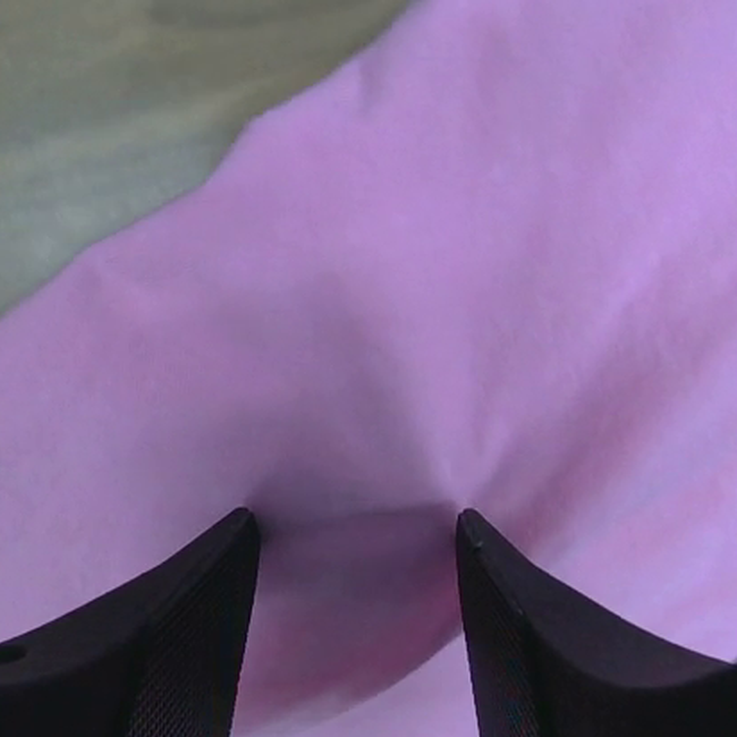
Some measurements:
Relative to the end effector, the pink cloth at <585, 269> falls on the right.
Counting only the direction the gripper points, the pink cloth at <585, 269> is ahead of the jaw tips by 0.03 m.
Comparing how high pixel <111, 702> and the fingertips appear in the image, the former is lower.
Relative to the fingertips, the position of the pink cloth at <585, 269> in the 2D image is higher.
